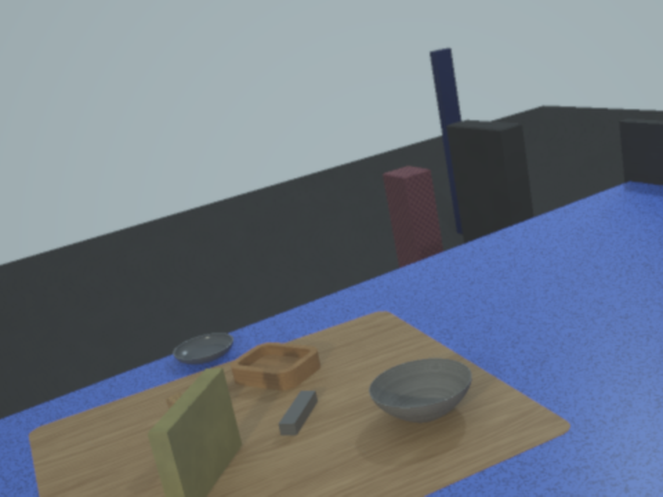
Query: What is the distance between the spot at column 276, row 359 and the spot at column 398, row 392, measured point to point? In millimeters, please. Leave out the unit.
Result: 192
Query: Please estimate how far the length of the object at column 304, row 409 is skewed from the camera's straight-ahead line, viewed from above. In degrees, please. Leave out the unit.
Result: 20
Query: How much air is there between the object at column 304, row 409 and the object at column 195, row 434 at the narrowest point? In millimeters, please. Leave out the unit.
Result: 36
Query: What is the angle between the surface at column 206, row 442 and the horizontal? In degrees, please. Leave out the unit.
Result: 90
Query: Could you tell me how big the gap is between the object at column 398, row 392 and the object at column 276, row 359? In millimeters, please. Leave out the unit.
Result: 118
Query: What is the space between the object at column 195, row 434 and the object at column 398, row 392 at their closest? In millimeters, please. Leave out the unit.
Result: 125
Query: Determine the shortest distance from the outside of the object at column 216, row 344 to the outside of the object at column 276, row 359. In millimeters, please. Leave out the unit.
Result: 50
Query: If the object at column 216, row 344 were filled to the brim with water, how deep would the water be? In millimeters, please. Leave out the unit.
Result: 10
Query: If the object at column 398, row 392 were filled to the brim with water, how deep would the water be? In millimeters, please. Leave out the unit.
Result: 29
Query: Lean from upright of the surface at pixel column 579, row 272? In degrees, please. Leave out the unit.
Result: 90
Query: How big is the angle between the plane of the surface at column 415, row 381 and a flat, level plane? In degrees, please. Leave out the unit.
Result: 46
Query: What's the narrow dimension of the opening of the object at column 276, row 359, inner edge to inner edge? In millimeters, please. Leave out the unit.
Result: 51
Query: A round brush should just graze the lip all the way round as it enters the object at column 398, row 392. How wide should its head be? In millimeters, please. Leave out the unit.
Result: 94
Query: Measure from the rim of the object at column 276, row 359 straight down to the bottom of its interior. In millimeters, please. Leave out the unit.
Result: 12
